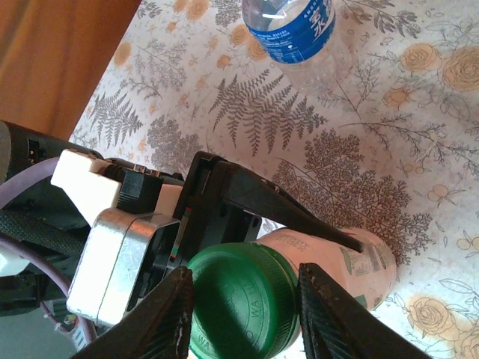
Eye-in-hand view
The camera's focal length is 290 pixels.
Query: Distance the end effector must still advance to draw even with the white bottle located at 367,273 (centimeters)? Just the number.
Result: 4.5
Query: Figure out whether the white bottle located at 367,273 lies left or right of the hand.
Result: right
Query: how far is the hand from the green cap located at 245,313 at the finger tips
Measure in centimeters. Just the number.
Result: 1.2
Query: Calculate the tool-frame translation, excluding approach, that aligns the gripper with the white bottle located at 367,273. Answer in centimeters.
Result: right 6.5 / down 4.1
